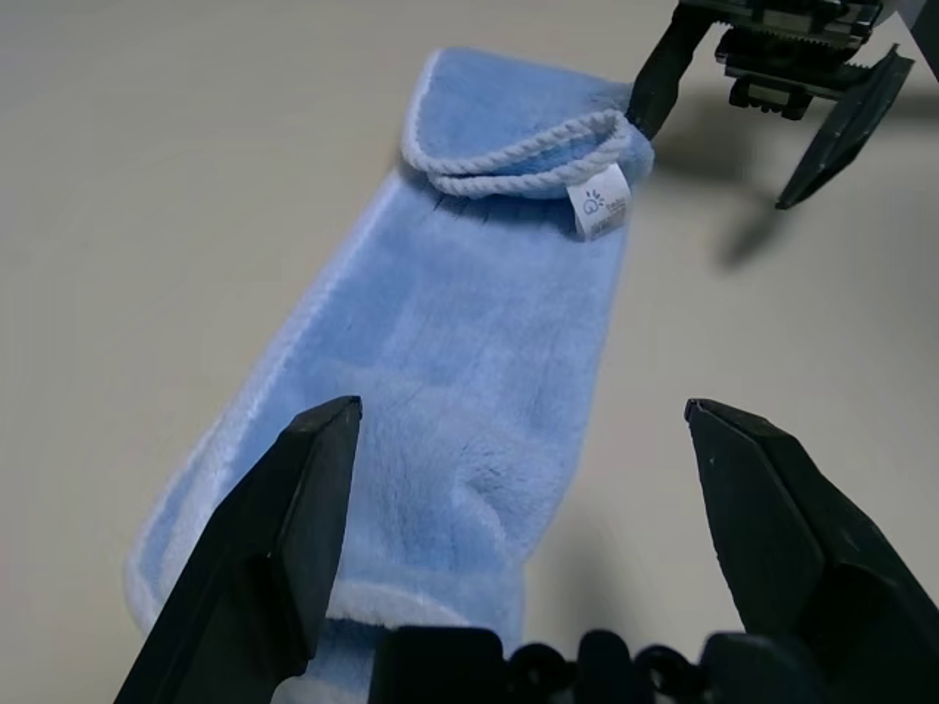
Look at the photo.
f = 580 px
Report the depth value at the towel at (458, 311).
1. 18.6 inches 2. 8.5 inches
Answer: 2
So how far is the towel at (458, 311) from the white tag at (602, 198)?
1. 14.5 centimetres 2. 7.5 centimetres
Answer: 2
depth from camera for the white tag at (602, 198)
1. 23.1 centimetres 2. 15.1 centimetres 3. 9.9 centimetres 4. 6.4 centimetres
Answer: 1
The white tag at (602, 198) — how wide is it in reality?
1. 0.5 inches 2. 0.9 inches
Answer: 2
